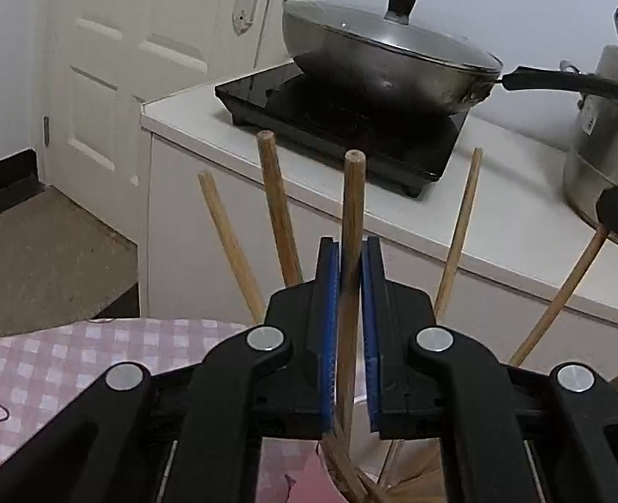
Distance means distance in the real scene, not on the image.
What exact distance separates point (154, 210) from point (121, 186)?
0.881 metres

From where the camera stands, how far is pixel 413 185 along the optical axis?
1.538ft

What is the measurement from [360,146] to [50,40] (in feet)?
4.248

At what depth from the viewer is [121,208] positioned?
1.401 meters

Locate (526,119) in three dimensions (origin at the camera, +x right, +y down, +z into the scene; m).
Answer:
(0.414, -0.236, 0.769)

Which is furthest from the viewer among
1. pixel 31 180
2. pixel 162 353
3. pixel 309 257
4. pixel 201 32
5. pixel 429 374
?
pixel 31 180

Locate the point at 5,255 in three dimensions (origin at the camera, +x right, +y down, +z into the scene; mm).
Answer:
(-963, 78, 1225)

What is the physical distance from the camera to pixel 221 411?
0.070 meters

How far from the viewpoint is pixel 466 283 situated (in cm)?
43.4

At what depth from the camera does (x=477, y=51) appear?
581 mm

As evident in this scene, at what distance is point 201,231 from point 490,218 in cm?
33.9

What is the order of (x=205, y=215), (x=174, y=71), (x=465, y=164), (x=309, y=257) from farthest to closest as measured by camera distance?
(x=174, y=71) → (x=465, y=164) → (x=205, y=215) → (x=309, y=257)

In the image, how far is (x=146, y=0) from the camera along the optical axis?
0.984 m

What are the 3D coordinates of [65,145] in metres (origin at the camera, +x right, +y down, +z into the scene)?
(-0.857, -0.317, 1.397)

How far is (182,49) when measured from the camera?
1009 millimetres

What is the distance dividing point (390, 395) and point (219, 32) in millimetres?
1030

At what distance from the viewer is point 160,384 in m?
0.082

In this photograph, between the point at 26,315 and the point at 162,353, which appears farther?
the point at 26,315

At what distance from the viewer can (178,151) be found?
1.661 ft

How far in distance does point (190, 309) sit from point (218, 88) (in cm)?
31.0

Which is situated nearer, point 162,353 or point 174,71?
point 162,353

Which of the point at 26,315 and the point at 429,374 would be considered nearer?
the point at 429,374

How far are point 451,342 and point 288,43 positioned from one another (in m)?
0.537
